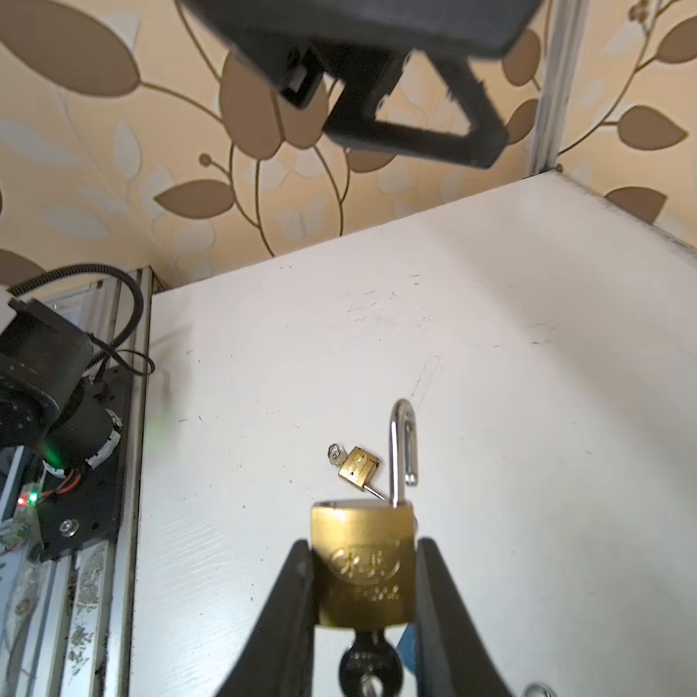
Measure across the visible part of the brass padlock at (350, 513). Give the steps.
Physical span: about 2.4 cm
Edge pixels: (311, 513), (413, 515)
Apparent span = sqrt((413 - 311)^2 + (515 - 513)^2) = 102 px
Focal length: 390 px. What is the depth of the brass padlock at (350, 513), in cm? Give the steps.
Distance from the camera = focal length * physical span / apparent span = 390 * 2.4 / 102 = 9.2 cm
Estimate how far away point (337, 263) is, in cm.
58.1
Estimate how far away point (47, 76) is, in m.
0.453
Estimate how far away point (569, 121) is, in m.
0.686
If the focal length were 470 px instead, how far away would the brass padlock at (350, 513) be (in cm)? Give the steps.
Distance from the camera = focal length * physical span / apparent span = 470 * 2.4 / 102 = 11.1 cm
